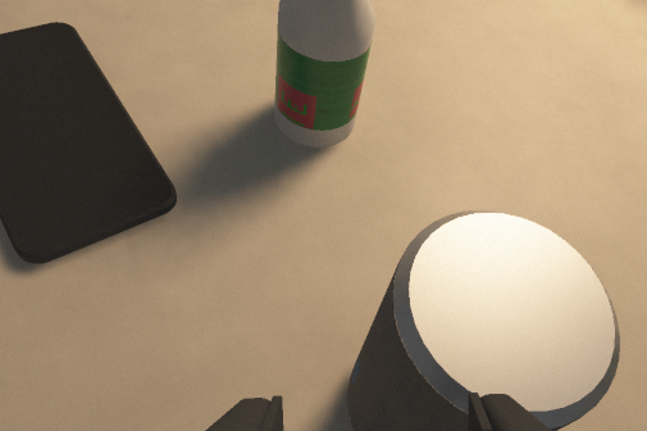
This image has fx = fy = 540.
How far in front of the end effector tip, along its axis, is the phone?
6.9 inches

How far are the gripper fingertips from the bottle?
7.7 inches

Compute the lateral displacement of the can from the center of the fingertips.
1.2 inches right

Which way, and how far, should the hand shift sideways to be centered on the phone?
6.6 inches left

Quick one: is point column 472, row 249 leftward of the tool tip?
no

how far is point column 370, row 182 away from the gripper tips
8.2 inches

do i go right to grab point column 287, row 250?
no

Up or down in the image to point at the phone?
up

